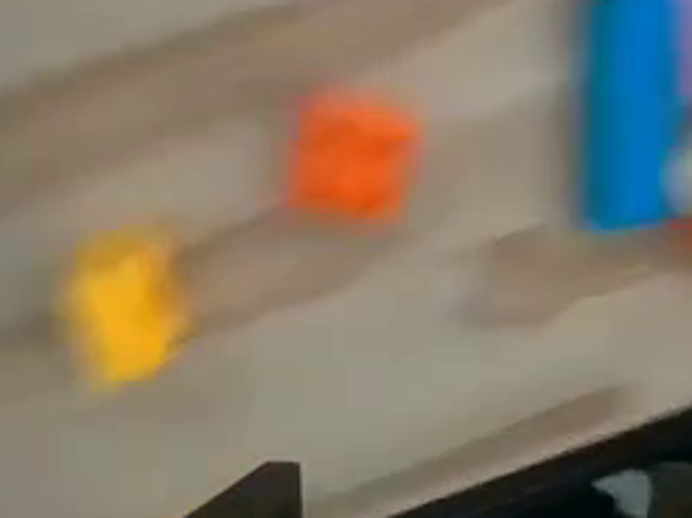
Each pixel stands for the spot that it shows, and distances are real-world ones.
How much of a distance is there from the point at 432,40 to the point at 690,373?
169 millimetres

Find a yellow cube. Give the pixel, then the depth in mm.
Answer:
(119, 306), 245 mm

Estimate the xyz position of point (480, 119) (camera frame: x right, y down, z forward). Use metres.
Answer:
(0.042, -0.043, 0.284)

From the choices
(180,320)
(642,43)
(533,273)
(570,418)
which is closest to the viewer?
(642,43)

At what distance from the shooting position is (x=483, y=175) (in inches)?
11.47

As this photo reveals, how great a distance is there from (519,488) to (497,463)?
0.67 inches

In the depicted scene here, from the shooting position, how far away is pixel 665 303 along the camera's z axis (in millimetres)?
327

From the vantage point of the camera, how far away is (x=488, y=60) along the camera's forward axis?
0.28m

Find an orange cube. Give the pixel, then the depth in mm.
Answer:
(351,152), 261 mm

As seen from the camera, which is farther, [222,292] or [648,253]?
[648,253]

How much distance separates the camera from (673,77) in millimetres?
275

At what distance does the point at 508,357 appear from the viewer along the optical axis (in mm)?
322

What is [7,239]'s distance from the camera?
0.27 m

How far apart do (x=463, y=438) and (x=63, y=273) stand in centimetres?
15.3

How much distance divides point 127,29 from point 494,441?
0.19 meters

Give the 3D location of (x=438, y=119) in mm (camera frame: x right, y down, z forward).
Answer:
(29, -42, 281)

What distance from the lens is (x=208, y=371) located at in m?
0.30

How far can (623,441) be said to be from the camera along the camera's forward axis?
1.145ft

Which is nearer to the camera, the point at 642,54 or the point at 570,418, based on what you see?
the point at 642,54
